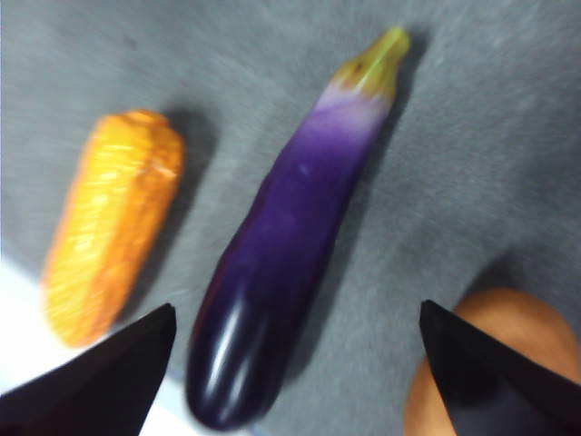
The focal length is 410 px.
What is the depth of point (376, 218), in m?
0.210
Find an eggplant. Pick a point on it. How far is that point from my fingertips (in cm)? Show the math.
Where the fingertips would meet: at (301, 315), depth ~ 12.3 cm
Eggplant: at (270, 267), depth ~ 17.2 cm
Ahead = object depth - fingertip depth = 17.2 - 12.3 = 4.9 cm
Right of the fingertips ~ -1.2 cm
Down from the fingertips ~ -0.8 cm
Distance = sqrt(ahead**2 + right**2 + down**2) = sqrt(4.9**2 + (-1.2)**2 + (-0.8)**2) = 5.1 cm
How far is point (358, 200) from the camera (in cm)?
21.2
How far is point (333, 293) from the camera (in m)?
0.216
